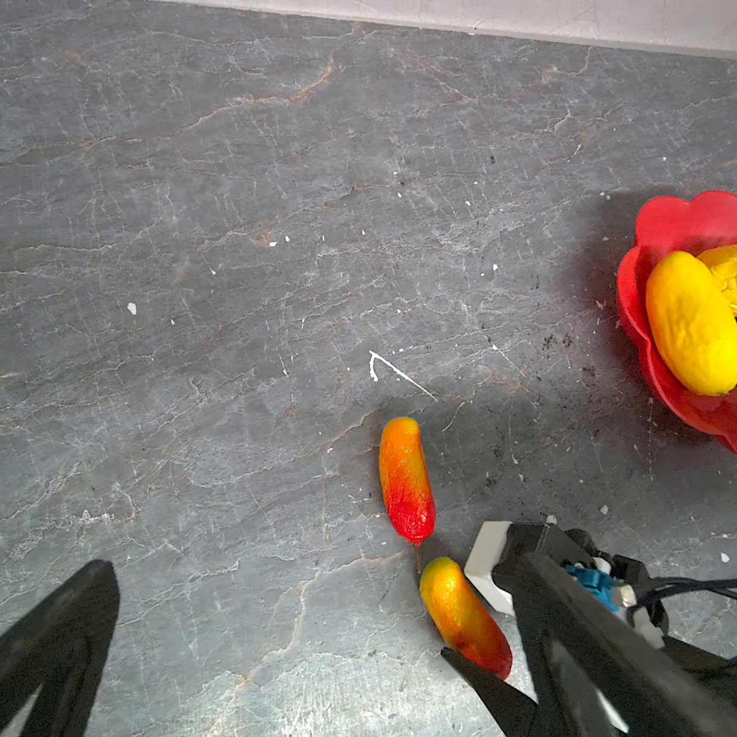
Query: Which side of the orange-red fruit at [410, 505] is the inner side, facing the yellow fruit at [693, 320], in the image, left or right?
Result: Right
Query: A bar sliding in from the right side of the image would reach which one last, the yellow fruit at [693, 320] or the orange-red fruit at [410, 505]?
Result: The orange-red fruit
